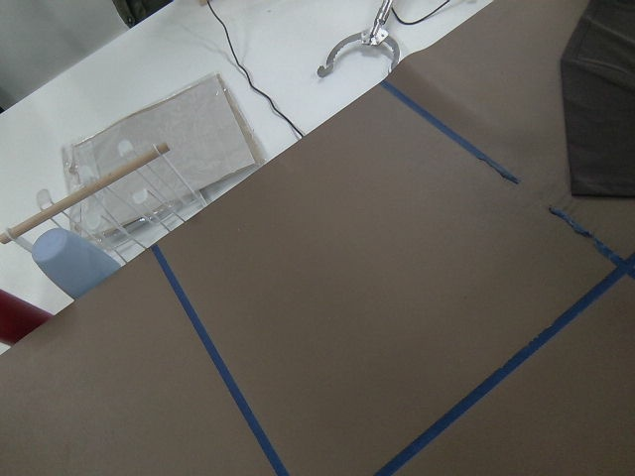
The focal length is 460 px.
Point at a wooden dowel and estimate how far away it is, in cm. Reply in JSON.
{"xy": [75, 197], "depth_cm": 61.5}
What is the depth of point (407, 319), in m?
0.50
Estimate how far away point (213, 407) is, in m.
0.51
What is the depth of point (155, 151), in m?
0.62
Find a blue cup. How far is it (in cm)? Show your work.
Pixel: (73, 263)
Edges: (45, 232), (97, 284)
Span in pixels = √((97 − 45)² + (284 − 232)²) = 74 px
Actual span ≈ 9.5 cm
Distance from the camera = focal length × actual span / span in pixels = 460 × 9.5 / 74 = 59.1 cm
